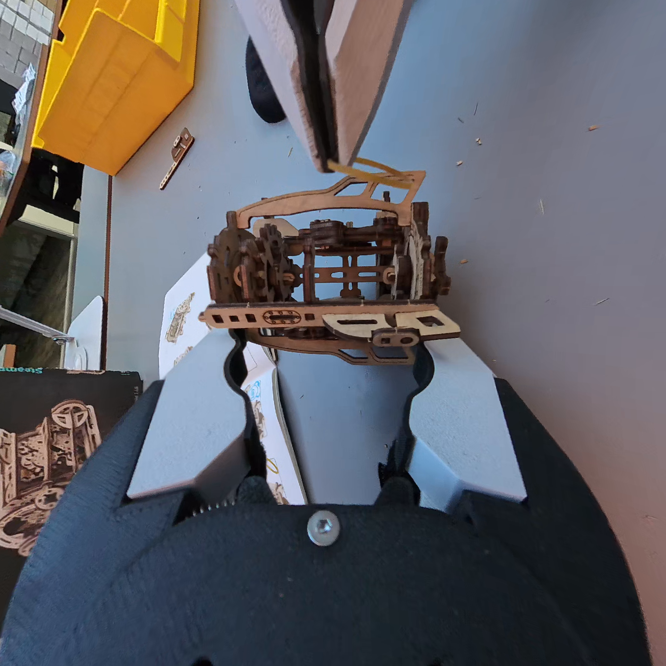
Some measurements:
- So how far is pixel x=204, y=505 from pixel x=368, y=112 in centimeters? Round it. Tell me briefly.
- Around 11 centimeters.
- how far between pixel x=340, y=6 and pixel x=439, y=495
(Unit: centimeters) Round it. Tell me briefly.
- About 11 centimeters.
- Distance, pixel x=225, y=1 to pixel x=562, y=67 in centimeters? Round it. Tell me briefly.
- Approximately 44 centimeters.
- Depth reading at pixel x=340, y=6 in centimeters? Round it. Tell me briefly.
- Roughly 6 centimeters from the viewpoint.
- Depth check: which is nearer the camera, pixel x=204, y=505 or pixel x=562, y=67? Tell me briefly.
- It's pixel x=204, y=505.
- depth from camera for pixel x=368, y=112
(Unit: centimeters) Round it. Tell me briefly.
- 8 centimeters, roughly.
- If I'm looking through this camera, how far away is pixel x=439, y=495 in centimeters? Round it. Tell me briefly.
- It's about 7 centimeters away.
